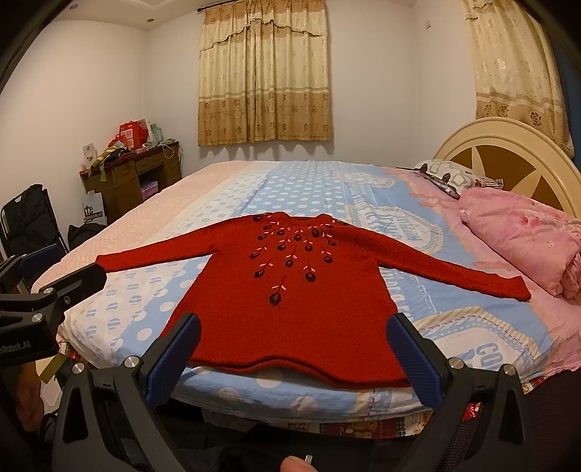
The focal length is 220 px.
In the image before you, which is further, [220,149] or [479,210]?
[220,149]

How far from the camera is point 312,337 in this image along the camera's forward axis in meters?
0.28

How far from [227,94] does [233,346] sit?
8.214ft

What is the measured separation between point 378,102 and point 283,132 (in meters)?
1.08

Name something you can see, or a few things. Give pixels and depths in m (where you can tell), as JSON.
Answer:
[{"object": "round headboard", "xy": [508, 145]}, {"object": "sweater", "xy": [291, 320], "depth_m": 0.307}, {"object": "black folding chair", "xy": [29, 218]}, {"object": "folded pink quilt", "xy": [527, 236]}, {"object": "patterned pillow", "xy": [450, 174], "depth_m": 0.946}, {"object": "cluttered wooden desk", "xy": [134, 178], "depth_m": 1.609}]

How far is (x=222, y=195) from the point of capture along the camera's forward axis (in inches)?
33.78

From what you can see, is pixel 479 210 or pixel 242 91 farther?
pixel 242 91

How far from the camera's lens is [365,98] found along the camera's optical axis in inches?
72.98

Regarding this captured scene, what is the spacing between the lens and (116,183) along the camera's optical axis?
54.66 inches

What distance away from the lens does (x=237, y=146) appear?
2.27 meters

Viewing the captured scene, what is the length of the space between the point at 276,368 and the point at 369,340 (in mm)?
125

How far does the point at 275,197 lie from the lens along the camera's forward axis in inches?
32.79

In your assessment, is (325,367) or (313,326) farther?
(313,326)

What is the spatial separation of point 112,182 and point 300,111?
1915 millimetres

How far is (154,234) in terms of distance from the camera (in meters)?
0.59

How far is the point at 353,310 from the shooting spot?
31.6cm

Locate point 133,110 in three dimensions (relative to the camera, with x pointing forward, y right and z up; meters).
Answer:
(1.769, -1.900, 1.665)

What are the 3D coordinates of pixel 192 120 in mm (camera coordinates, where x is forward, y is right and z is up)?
(2102, -1154, 1506)
